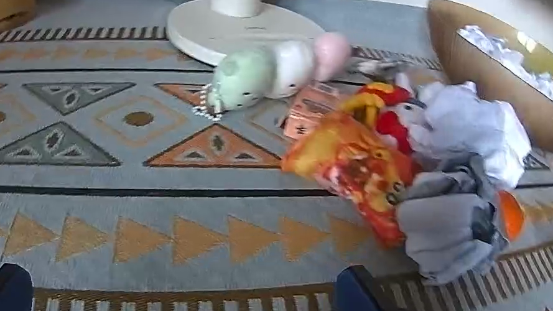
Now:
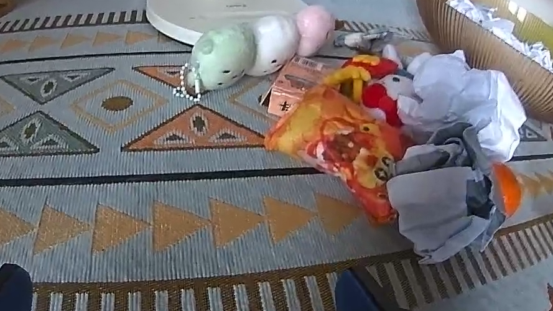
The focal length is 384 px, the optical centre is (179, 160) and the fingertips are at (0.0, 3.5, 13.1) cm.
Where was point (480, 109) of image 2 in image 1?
[488, 139]
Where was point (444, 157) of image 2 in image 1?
[452, 184]
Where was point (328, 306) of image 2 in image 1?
out of view
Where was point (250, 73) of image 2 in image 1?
[269, 96]
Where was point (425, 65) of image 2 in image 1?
[438, 96]
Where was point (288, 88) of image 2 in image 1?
[305, 112]
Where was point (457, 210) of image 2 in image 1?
[462, 235]
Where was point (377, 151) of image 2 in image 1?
[388, 176]
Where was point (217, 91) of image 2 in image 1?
[236, 111]
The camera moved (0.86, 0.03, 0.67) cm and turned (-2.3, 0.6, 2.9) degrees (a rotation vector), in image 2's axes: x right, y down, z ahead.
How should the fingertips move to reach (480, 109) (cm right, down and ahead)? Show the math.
In image 1: (488, 139)
Lens distortion: too large to triangulate
Depth by eye ≈ 14.3 cm
Right of the camera ≈ 14.7 cm
Down from the camera ≈ -2.5 cm
Offset = (right, down, depth) − fingertips = (14.7, -2.5, 14.3) − (0.0, 3.5, 13.1) = (14.7, -6.0, 1.2) cm
Is that point where the fingertips would close? no
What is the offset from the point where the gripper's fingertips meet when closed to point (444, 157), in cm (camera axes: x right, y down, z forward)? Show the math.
In image 1: (452, 184)
Lens distortion: too large to triangulate
Depth by eye ≈ 13.7 cm
Right of the camera ≈ 11.4 cm
Down from the camera ≈ -0.1 cm
Offset = (right, down, depth) − fingertips = (11.4, -0.1, 13.7) − (0.0, 3.5, 13.1) = (11.4, -3.6, 0.6) cm
Is that point where the fingertips would close? no
